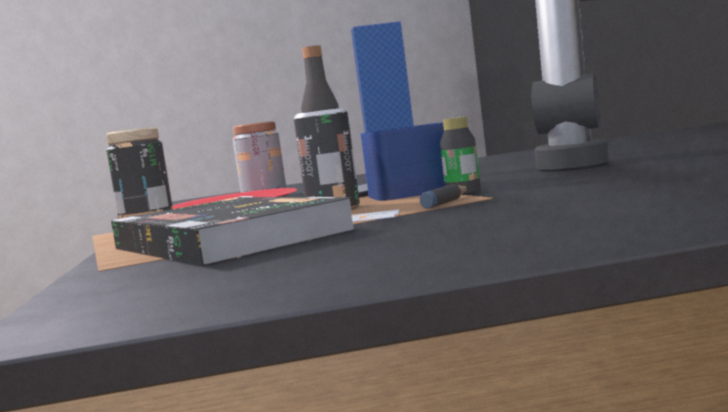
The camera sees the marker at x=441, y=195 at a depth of 813 millimeters.
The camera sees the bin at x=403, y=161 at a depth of 938 millimeters.
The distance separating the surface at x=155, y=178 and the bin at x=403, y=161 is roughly 309 millimeters.
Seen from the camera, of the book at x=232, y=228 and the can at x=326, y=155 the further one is the can.
